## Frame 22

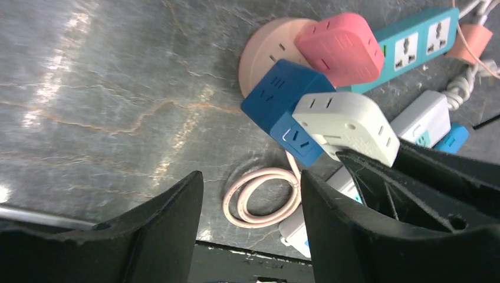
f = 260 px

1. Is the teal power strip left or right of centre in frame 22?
right
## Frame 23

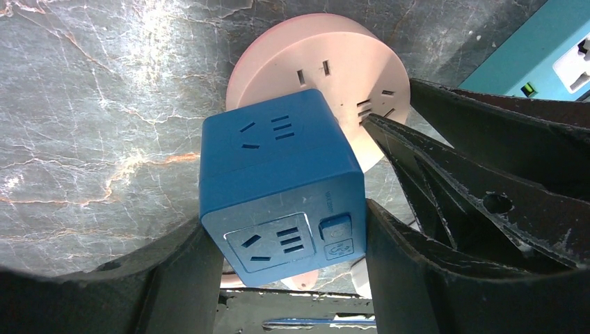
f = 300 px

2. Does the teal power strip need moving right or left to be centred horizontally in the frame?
left
